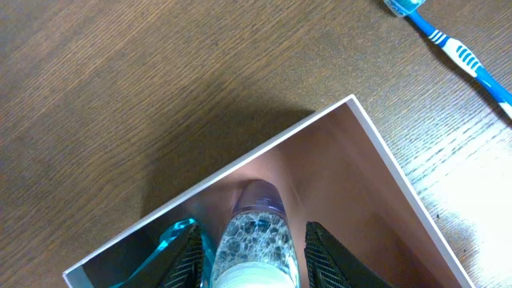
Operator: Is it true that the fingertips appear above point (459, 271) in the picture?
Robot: Yes
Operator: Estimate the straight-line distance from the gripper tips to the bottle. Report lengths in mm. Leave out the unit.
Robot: 25
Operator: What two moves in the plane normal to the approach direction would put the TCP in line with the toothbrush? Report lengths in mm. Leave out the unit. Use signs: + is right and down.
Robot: [168, -44]
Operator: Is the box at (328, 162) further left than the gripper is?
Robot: No
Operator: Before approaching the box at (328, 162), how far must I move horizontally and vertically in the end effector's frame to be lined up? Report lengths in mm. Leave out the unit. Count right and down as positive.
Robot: [64, 45]
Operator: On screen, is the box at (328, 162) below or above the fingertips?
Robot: Above
